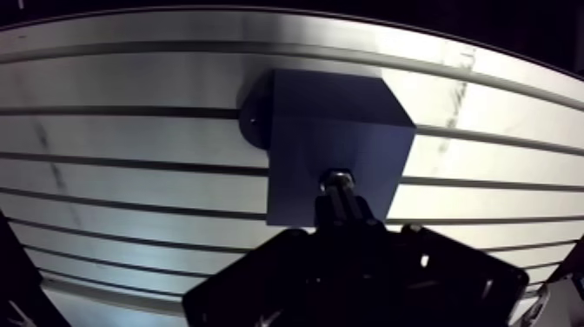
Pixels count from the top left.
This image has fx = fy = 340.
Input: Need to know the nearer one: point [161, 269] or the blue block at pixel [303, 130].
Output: the blue block at pixel [303, 130]
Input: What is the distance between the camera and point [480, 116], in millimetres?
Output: About 232 mm from the camera.
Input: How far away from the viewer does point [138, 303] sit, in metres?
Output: 0.386 m from the camera.
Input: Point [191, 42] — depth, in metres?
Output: Looks like 0.208 m.
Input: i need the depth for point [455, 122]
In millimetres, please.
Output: The camera is 235 mm from point [455, 122].
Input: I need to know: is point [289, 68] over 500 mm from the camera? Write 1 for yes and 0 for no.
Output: 0
